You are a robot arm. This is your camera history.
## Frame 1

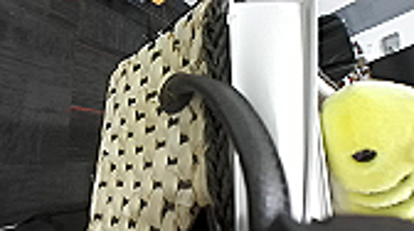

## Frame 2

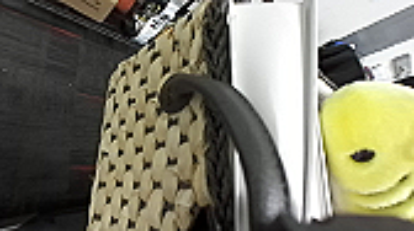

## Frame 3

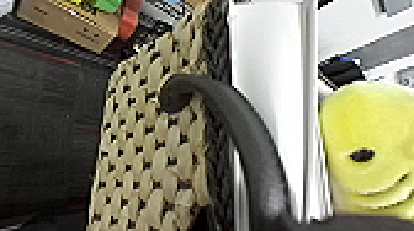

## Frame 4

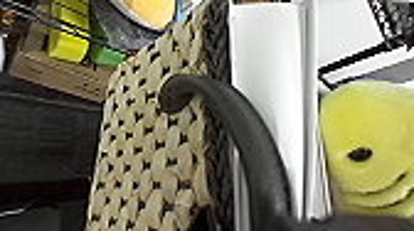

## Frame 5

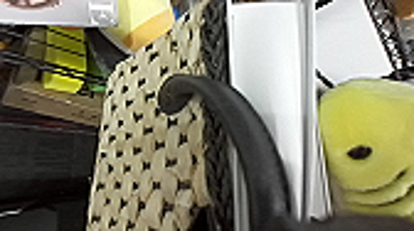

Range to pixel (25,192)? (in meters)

0.718

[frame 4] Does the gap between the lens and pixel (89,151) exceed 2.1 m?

no

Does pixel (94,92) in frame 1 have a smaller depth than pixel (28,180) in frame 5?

no

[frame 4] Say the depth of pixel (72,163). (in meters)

0.851

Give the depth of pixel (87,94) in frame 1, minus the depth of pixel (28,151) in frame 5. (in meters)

0.200

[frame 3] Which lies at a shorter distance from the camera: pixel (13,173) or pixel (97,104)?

pixel (13,173)

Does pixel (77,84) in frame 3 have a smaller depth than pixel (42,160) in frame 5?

no

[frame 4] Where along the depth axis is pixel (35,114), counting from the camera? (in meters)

0.804

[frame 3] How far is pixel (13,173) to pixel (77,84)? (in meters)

0.409

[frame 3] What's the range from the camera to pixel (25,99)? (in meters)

0.793

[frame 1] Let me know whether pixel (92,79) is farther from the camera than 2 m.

no

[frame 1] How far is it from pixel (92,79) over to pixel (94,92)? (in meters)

0.057

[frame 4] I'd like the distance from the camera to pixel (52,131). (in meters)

0.829

